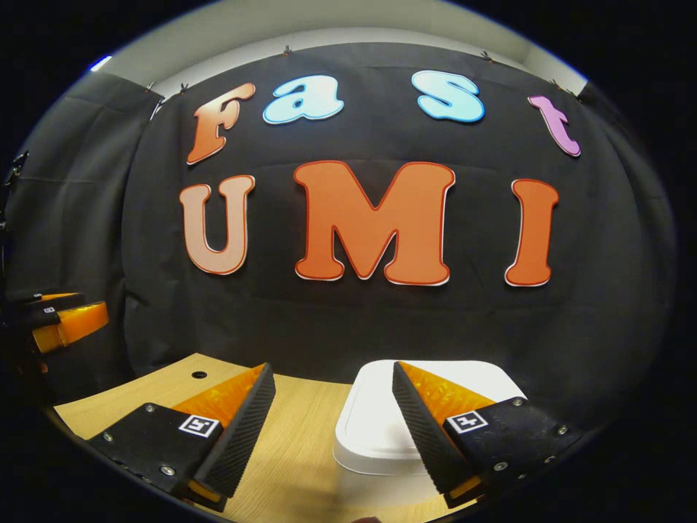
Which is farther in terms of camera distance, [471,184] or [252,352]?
[252,352]

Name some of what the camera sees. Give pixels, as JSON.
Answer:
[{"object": "lidded bin", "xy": [369, 428]}]

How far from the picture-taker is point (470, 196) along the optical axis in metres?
0.437

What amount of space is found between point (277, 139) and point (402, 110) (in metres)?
0.311

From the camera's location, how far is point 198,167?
20.94 inches

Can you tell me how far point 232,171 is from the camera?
51.0cm

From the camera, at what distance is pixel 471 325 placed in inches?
19.70

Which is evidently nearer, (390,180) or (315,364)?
(390,180)

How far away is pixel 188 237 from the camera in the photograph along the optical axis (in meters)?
0.584

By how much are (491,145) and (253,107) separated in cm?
62.8

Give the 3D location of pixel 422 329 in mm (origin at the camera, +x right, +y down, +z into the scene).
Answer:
(181, 183, 520)

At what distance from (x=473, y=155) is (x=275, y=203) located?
1.555ft

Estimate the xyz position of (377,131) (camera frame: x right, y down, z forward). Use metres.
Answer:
(0.070, -0.327, 0.440)

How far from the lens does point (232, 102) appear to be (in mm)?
477

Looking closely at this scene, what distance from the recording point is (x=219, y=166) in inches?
20.30

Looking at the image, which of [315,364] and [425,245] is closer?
[425,245]

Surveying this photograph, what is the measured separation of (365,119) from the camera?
1.436ft

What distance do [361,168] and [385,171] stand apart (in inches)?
2.02
